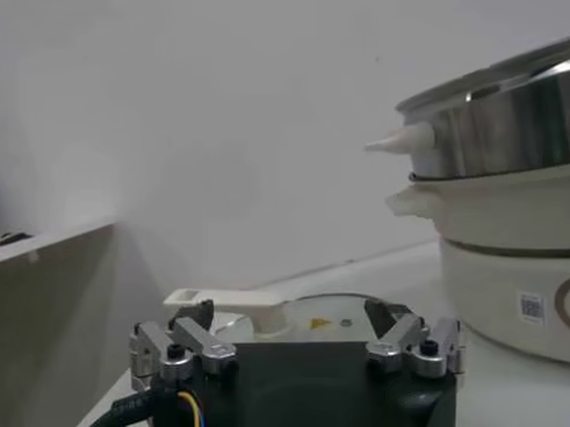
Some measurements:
1. What's the depth of pixel [475, 333] in this frame?
a: 349 mm
b: 247 mm
a
2. Guess how far pixel [415, 371] is from the lens.
a: 72 mm
b: 148 mm
b
3. Roughly how far is pixel [231, 398] from pixel [546, 128] in the actual scene?
a: 157 mm
b: 104 mm
c: 237 mm
c
4. Estimate the distance from the camera to pixel [546, 128].
a: 138 mm
b: 407 mm
c: 700 mm
d: 237 mm
d
5. Pixel [475, 333] from pixel [432, 137], distance?
a: 359 mm
b: 183 mm
c: 257 mm
d: 503 mm
b
6. Estimate the true distance between pixel [72, 221] and pixel [143, 284].
a: 624 mm
b: 187 mm
c: 341 mm
d: 102 mm
b
